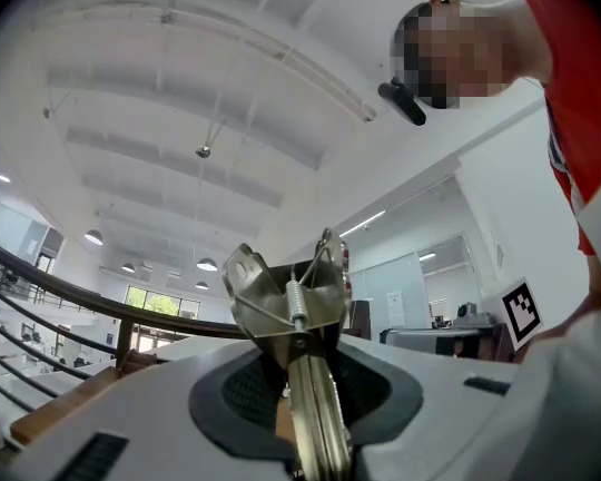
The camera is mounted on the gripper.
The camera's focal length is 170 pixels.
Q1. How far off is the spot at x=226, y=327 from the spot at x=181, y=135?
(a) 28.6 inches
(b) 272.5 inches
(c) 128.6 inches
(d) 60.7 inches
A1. c

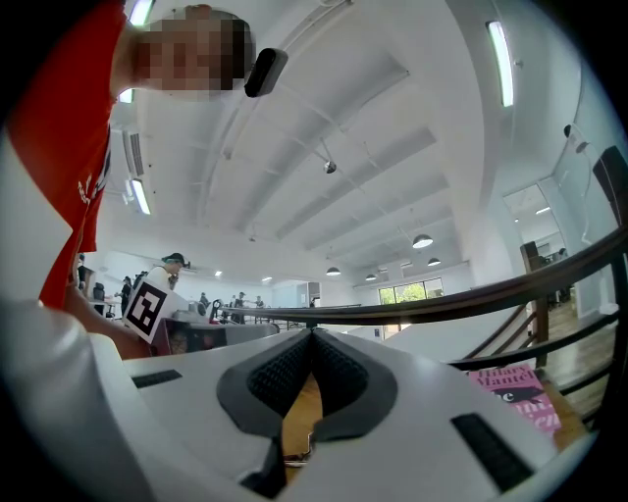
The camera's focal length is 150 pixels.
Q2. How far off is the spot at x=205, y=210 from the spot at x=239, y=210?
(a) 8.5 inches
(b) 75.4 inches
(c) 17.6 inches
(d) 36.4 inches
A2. d

